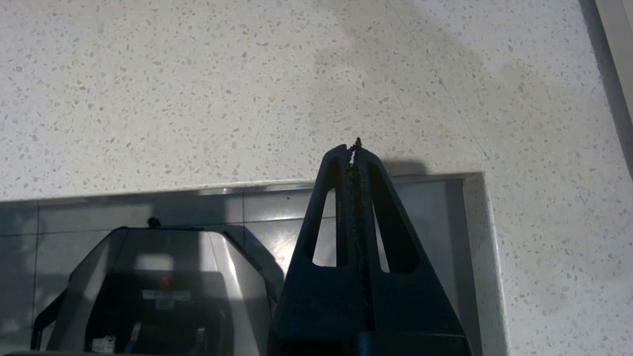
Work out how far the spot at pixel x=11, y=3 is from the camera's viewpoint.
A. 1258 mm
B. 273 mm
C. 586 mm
B.
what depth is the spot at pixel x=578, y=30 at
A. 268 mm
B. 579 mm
A.
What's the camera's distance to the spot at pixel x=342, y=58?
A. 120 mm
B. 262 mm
B.
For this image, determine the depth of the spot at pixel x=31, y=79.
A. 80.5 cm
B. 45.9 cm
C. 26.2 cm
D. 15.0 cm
C.
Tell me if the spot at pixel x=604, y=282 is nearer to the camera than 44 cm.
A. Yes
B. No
A.
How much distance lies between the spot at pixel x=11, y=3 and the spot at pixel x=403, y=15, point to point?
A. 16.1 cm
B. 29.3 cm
B.
